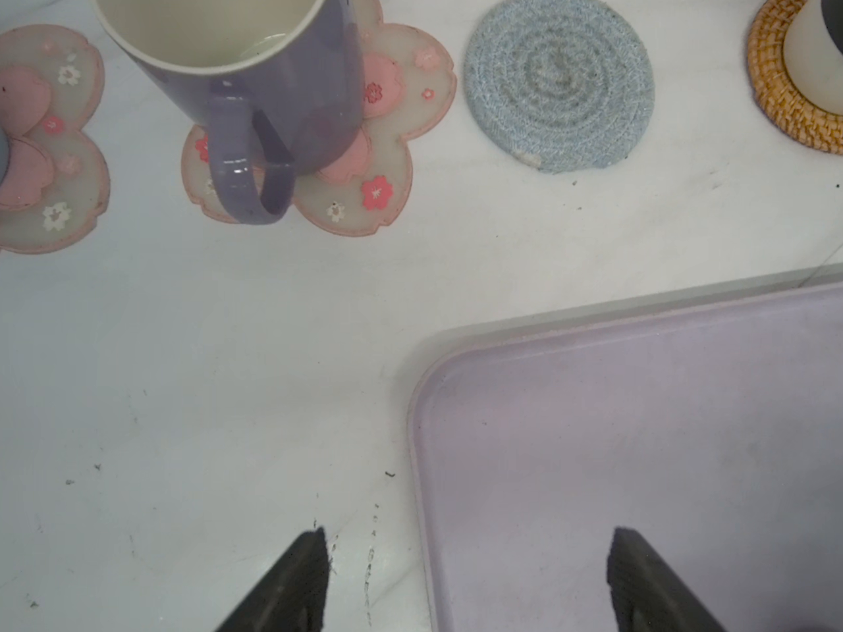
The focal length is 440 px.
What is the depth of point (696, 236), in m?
0.242
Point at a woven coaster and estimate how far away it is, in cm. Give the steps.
Position in the image: (558, 68)
Endpoints: (465, 90), (651, 68)
Size in the image = √((651 − 465)² + (90 − 68)²) = 187 px
Physical size ≈ 10.7 cm
Depth = focal length × physical size ÷ size in the image = 440 × 10.7 ÷ 187 = 25.2 cm
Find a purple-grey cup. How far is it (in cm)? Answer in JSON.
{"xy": [220, 2], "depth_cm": 20.7}
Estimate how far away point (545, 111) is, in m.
0.245
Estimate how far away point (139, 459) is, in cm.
20.9
